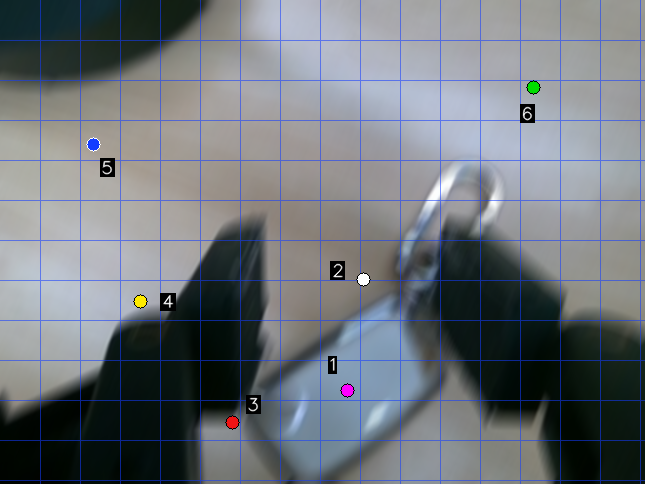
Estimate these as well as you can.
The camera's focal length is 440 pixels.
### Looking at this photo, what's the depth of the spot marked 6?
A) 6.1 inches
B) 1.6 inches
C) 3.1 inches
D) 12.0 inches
A)

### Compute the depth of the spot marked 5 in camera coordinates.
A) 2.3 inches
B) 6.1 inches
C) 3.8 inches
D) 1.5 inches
B)

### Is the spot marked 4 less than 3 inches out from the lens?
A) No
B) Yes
A)

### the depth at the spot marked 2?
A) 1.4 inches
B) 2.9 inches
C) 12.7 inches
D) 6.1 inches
D)

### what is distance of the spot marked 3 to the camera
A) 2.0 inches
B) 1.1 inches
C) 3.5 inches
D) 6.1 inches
D)

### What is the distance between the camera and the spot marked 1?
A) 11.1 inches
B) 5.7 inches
B)

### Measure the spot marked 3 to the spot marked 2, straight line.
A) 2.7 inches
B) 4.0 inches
A)

